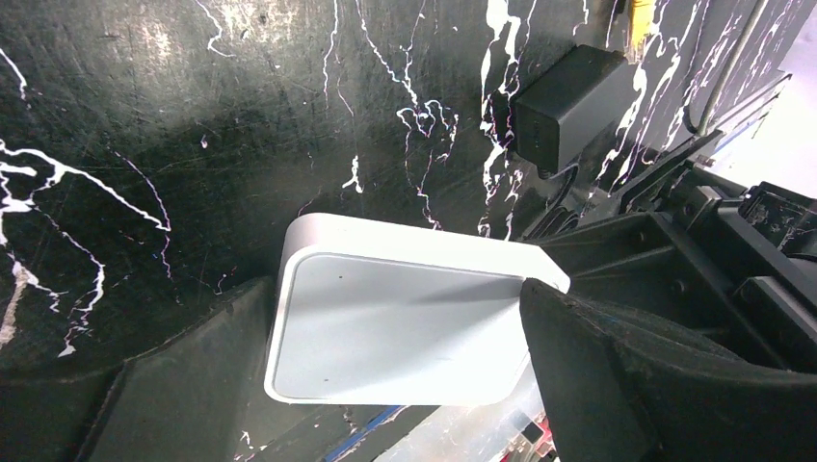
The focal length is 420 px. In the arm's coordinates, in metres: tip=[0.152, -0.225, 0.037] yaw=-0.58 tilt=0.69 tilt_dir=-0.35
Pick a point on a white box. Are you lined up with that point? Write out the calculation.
White box: pixel (398, 332)
Where the gripper would land if lowered straight down: (394, 284)
Error right in the picture: about -0.007 m
Error up in the picture: about -0.011 m
Picture right, in the arm's axes = (cos(yaw), sin(yaw)) = (cos(-0.58), sin(-0.58)) = (0.836, -0.548)
Picture up, in the arm's axes = (-sin(yaw), cos(yaw)) = (0.548, 0.836)
Move = error right * picture right + error up * picture up = -0.007 * (0.836, -0.548) + (-0.011) * (0.548, 0.836) = (-0.012, -0.005) m
New position = tip + move = (0.152, -0.225) + (-0.012, -0.005) = (0.140, -0.230) m
Distance to move = sqrt((-0.012)^2 + (-0.005)^2) = 0.013 m
Lined up (within 0.02 m)? 0.013 < 0.02, so yes
